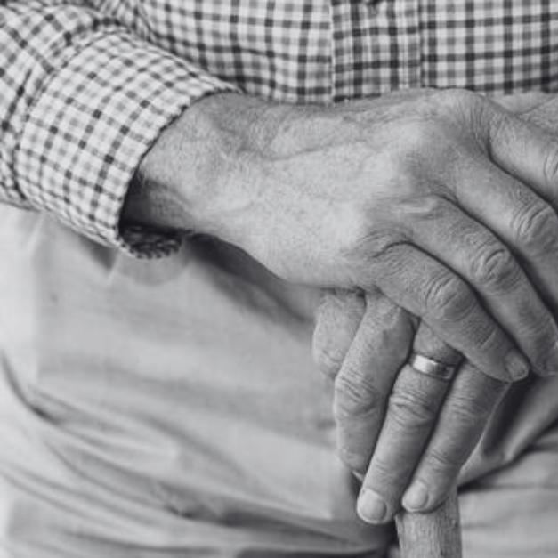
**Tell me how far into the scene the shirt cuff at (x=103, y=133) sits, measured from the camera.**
From the viewpoint of this photo, the shirt cuff at (x=103, y=133) is 104.5 cm away.

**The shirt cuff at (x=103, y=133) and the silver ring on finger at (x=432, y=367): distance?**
The actual distance between the shirt cuff at (x=103, y=133) and the silver ring on finger at (x=432, y=367) is close to 19.8 cm.

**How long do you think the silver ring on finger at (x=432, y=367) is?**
Measured along its longest side, the silver ring on finger at (x=432, y=367) is about 2.1 cm.

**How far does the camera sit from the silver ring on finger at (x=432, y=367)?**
The depth of the silver ring on finger at (x=432, y=367) is 98.3 cm.

